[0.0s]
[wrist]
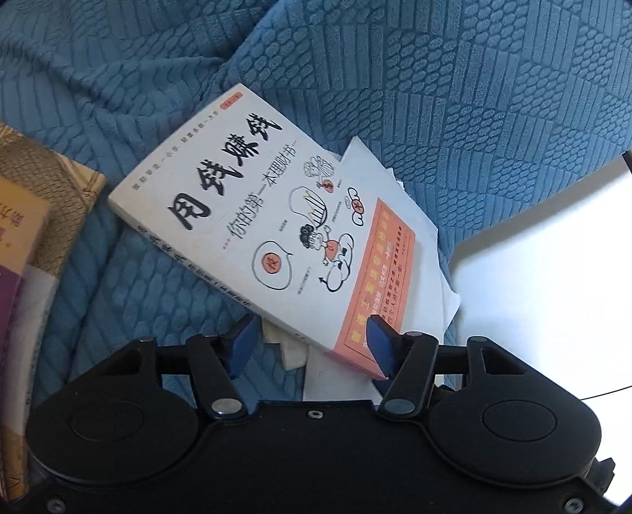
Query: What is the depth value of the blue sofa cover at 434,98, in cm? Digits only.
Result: 22.6
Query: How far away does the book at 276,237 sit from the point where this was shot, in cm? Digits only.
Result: 18.3
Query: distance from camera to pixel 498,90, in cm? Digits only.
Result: 19.9
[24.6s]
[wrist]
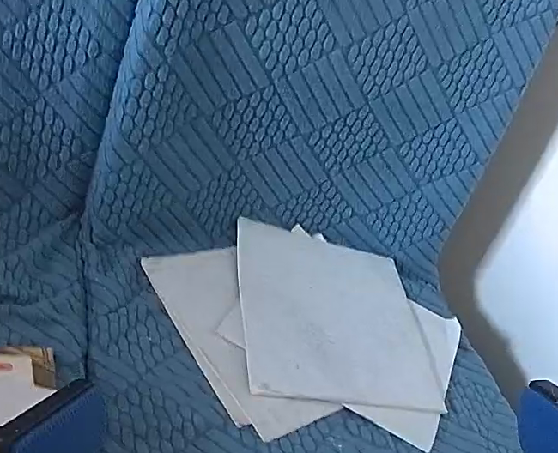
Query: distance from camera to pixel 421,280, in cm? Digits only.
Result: 66.7
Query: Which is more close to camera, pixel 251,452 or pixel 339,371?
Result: pixel 251,452
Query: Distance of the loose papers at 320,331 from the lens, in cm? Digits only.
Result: 54.3
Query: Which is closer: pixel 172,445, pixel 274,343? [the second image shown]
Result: pixel 172,445
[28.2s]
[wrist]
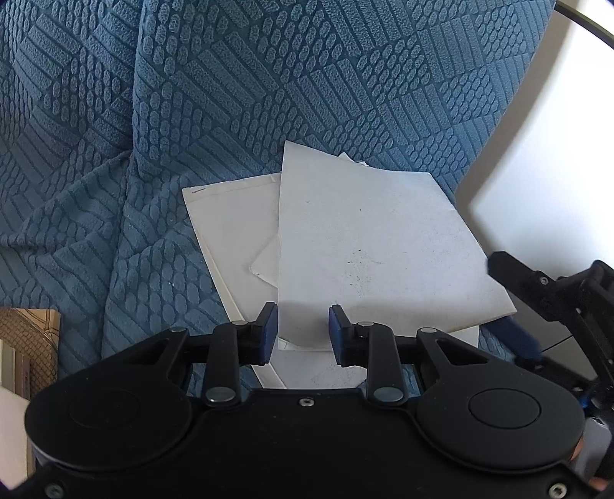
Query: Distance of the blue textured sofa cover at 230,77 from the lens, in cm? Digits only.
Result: 18.4
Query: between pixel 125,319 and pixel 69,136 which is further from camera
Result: pixel 69,136
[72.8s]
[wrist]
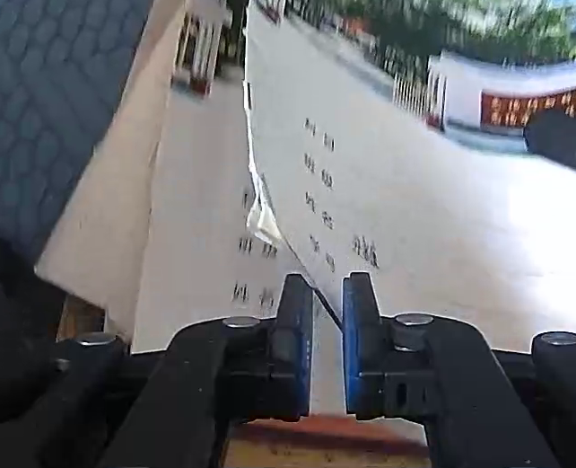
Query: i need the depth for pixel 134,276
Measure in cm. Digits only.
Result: 21.8
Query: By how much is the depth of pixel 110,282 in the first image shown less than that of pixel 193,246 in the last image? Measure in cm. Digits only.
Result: 9.1
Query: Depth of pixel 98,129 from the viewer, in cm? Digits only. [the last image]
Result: 26.5
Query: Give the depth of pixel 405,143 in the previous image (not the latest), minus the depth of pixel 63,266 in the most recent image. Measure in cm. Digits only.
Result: 6.5
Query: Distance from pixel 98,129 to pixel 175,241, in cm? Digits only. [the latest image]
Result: 7.9
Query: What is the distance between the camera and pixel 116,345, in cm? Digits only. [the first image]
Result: 11.6
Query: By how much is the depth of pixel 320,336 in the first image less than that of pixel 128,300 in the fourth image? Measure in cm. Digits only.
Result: 3.6
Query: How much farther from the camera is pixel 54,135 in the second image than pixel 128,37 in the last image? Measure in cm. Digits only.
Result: 21.8
